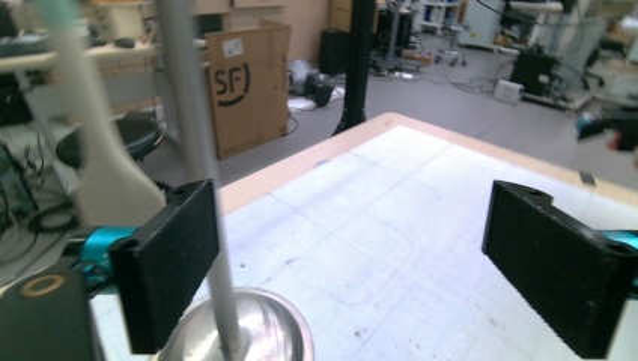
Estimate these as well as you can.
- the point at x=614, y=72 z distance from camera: 11.6 feet
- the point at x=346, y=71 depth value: 5.1 feet
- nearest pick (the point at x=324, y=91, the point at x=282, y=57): The point at x=282, y=57
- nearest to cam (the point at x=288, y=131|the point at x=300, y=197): The point at x=300, y=197
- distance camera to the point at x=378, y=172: 1.9 feet
